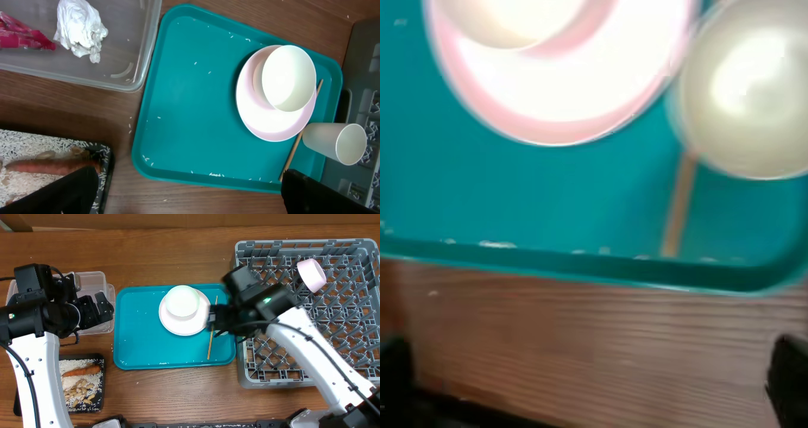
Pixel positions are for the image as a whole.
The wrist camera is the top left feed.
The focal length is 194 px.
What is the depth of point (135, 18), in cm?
31.0
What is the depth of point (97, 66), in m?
0.300
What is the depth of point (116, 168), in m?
0.324
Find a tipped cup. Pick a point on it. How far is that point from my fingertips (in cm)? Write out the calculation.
Where the fingertips would meet: pixel (188, 175), depth ≈ 9.5 cm
Tipped cup: pixel (335, 143), depth ≈ 33.5 cm
Ahead = object depth - fingertip depth = 33.5 - 9.5 = 24.0 cm
Right of the fingertips ≈ 25.6 cm
Down from the fingertips ≈ 2.8 cm
Total distance = √(ahead² + right² + down²) = √(24.0² + 25.6² + 2.8²) = 35.2 cm
